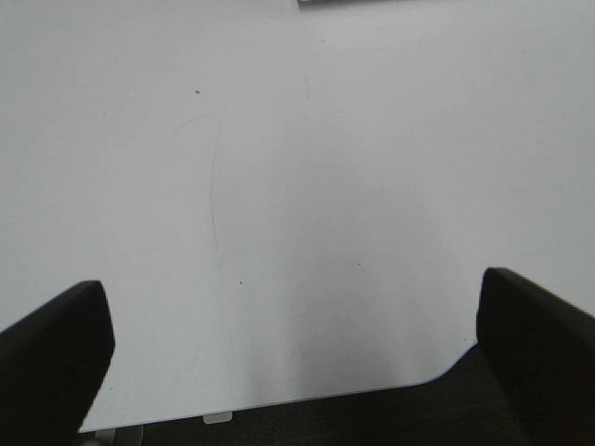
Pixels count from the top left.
Q: Which is the more distant of the spot at (452, 140) and the spot at (476, 373)?
A: the spot at (452, 140)
Q: How much farther into the scene does the spot at (591, 98) lie than the spot at (407, 268)? Report lengths in inches.
A: 2.2 inches
Q: So how far away from us is the spot at (297, 65) in this picture? Report lengths in inches.
A: 16.8 inches
